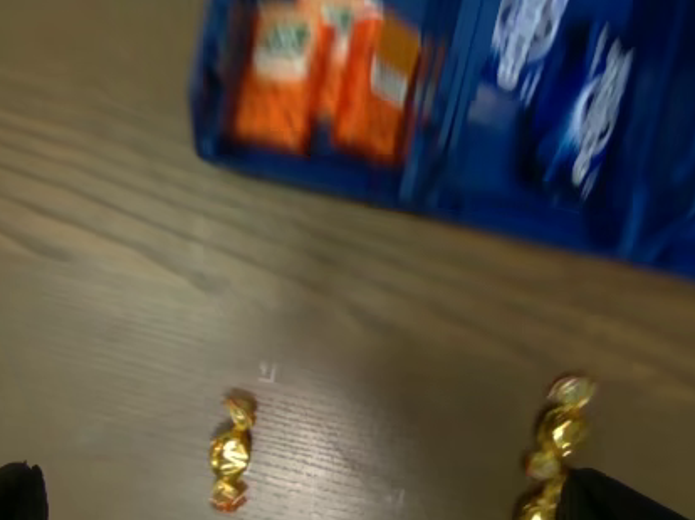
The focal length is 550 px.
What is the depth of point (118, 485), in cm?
28.6
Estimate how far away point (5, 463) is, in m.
0.285
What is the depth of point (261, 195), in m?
0.283
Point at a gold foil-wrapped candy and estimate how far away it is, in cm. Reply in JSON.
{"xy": [230, 447], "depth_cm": 27.6}
